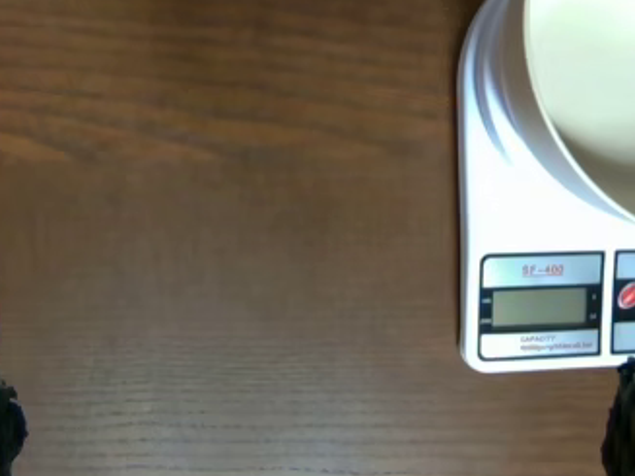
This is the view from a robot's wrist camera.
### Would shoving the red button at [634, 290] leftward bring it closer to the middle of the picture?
Yes

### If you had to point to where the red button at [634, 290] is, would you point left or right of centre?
Right

